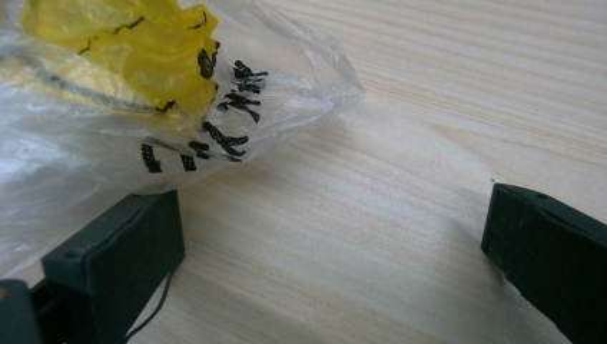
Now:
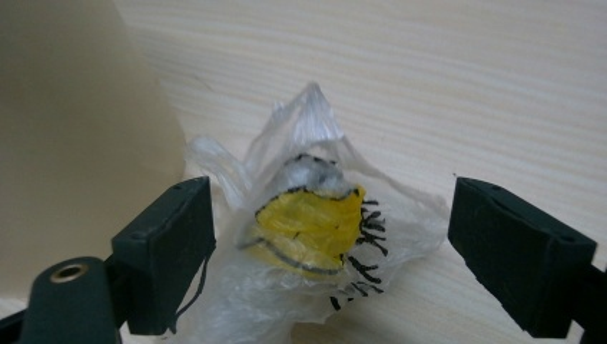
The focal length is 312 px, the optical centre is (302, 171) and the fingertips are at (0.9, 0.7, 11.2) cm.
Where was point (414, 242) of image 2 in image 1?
[306, 118]
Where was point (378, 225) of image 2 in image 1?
[251, 86]
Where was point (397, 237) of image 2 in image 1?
[278, 104]
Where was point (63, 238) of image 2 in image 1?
out of view
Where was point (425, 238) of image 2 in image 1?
[325, 117]
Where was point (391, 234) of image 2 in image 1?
[269, 98]
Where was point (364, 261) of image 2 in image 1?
[226, 130]
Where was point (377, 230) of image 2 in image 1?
[248, 91]
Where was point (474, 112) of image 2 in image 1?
out of view
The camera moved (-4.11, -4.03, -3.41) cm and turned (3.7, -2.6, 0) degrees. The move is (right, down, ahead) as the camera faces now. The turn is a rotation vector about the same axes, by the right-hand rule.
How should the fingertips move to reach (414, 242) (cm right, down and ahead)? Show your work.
Same point in image 1: (306, 118)
Lens distortion: small
With the camera's turn undone = (306, 118) rotated by (-3.7, 2.6, 0) degrees = (320, 138)
Shift in y = 138 - 242 = -104 px
Pixels from centre = 138 - 171 = -33 px
Depth = (focal length * move down - pixels from centre * move ahead) / shift = (312 * (-4.03) - (-33) * (-3.41)) / (-104) = (-1257.36 - 112.53) / (-104) = -1369.89 / (-104) = 13.2 cm
Right of the camera = (x - centre x) * depth / focal length = (414 - 302) * 13.2 / 312 = 4.7 cm
Down from the camera = (y - centre y) * depth / focal length = (242 - 171) * 13.2 / 312 = 3.0 cm
Offset = (right, down, depth) - fingertips = (4.7, 3.0, 13.2) - (0.9, 0.7, 11.2) = (3.8, 2.3, 2.0) cm
If I closed now, would that point be between the fingertips? no
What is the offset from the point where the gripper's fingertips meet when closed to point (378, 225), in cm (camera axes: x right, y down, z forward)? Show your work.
Same point in image 1: (251, 86)
Lens distortion: small
With the camera's turn undone = (251, 86) rotated by (-3.7, 2.6, 0) degrees = (266, 108)
Shift in y = 108 - 225 = -117 px
Pixels from centre = 108 - 171 = -63 px
Depth = (focal length * move down - pixels from centre * move ahead) / shift = (312 * (-4.03) - (-63) * (-3.41)) / (-117) = (-1257.36 - 214.83) / (-117) = -1472.19 / (-117) = 12.6 cm
Right of the camera = (x - centre x) * depth / focal length = (378 - 302) * 12.6 / 312 = 3.1 cm
Down from the camera = (y - centre y) * depth / focal length = (225 - 171) * 12.6 / 312 = 2.2 cm
Offset = (right, down, depth) - fingertips = (3.1, 2.2, 12.6) - (0.9, 0.7, 11.2) = (2.2, 1.5, 1.4) cm
If I closed now, would that point be between the fingertips? no
